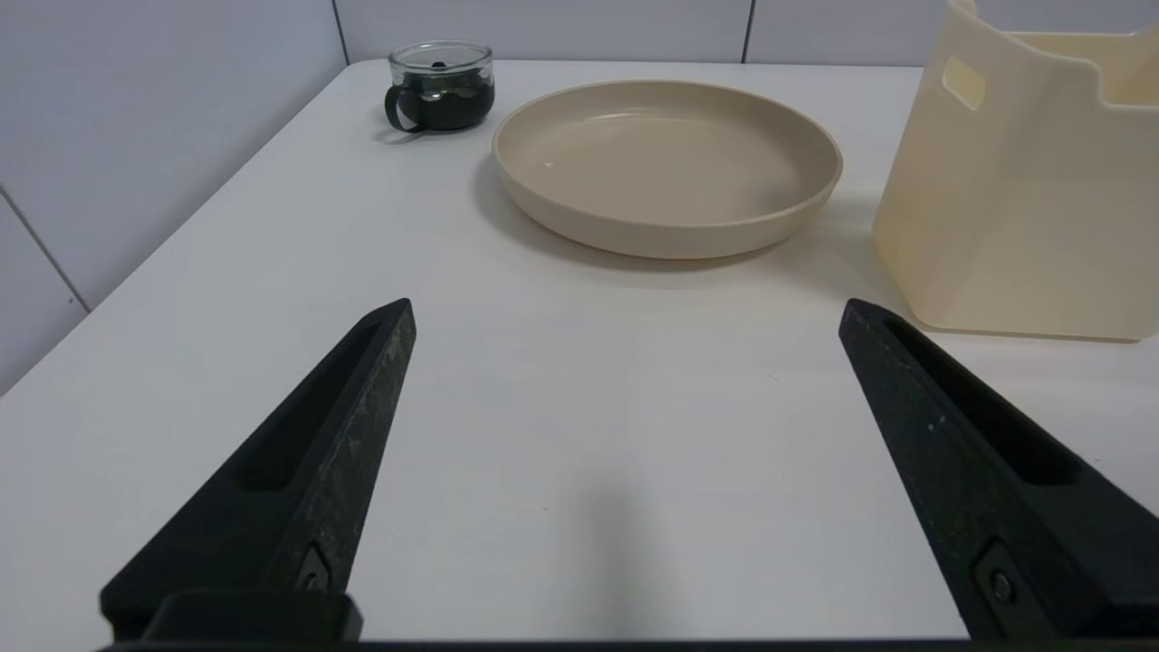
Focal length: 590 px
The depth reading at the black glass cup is 41 centimeters.
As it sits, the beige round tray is 3 centimeters tall.
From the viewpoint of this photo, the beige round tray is 38 centimeters away.
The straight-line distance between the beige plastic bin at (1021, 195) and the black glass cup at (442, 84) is 35 centimeters.
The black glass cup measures 7 centimeters across.
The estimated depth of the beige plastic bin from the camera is 22 centimeters.
